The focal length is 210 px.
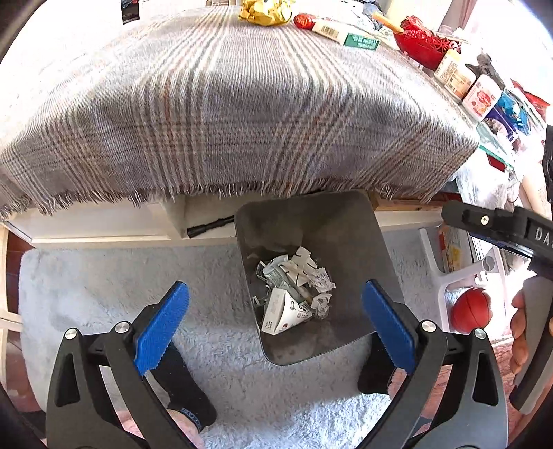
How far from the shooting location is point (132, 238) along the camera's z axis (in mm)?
388

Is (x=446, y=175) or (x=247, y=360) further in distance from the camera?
(x=247, y=360)

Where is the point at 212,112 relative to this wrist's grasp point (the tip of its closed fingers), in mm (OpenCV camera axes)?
(-49, -118, 10)

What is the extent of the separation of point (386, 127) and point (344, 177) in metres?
0.090

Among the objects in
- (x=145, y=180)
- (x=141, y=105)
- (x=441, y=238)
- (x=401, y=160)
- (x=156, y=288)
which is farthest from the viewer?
(x=441, y=238)

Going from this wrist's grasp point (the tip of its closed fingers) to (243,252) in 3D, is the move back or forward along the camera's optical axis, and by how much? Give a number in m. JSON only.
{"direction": "forward", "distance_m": 0.103}

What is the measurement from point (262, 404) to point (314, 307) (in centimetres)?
25.1

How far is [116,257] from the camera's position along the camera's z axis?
15.72 inches

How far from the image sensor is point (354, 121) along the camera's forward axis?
0.167 meters

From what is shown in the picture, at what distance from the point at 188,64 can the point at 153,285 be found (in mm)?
427

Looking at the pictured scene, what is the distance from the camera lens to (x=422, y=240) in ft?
1.835

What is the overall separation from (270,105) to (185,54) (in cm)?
10.4

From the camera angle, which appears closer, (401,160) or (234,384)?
(401,160)

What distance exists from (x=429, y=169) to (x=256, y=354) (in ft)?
1.487

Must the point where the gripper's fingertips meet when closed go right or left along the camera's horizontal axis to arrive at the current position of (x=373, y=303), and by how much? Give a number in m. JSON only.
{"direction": "right", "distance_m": 0.048}

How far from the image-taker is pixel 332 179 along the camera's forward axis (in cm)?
25.7

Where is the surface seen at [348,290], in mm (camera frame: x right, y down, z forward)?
(120, 113, 331)

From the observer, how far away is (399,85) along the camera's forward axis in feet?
0.577

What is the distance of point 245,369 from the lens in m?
0.360

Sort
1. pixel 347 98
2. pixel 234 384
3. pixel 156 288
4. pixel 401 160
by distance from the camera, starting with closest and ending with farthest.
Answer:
pixel 347 98
pixel 401 160
pixel 234 384
pixel 156 288

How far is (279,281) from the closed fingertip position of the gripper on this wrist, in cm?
29.6

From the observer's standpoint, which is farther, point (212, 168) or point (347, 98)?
point (212, 168)

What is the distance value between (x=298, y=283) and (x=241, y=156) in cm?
28.4

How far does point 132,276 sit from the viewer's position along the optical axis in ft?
1.287

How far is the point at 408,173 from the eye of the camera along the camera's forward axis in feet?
0.822

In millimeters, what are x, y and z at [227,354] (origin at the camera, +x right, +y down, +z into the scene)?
(-101, 269, 367)

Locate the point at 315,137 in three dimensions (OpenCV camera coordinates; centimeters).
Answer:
(3.5, -7.9, 18.4)
